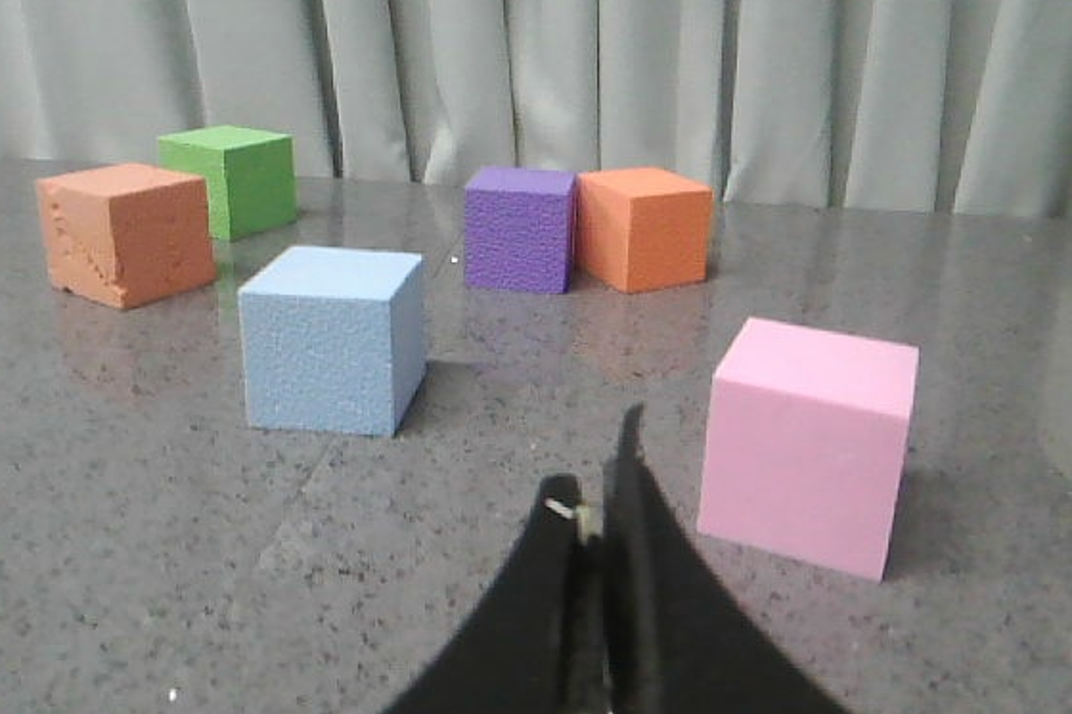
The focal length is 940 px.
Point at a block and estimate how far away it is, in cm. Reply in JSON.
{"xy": [810, 404], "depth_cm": 29.9}
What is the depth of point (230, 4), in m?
0.74
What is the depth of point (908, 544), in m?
0.33
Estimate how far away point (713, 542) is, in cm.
32.4
